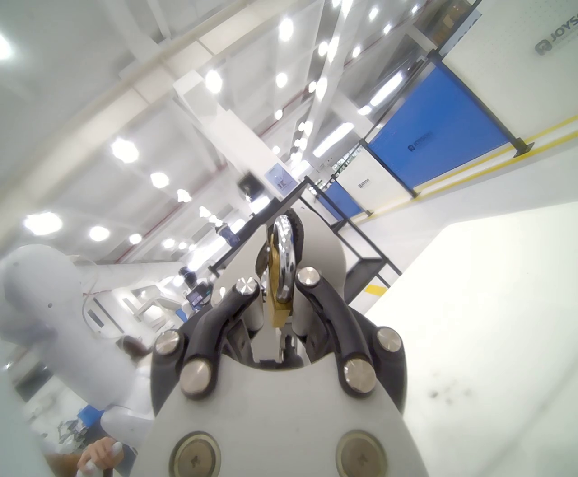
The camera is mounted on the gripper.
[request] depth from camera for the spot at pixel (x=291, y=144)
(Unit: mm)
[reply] about 7229 millimeters
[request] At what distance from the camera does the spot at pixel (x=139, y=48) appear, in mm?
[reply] about 3196 millimeters
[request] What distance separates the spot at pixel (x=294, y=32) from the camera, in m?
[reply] about 4.526 meters
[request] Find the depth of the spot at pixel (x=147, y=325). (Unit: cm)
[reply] about 651.6 centimeters
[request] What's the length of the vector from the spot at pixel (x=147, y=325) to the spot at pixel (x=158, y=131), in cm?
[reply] about 577.4 centimeters
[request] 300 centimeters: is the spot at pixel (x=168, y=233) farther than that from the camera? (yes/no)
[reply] yes
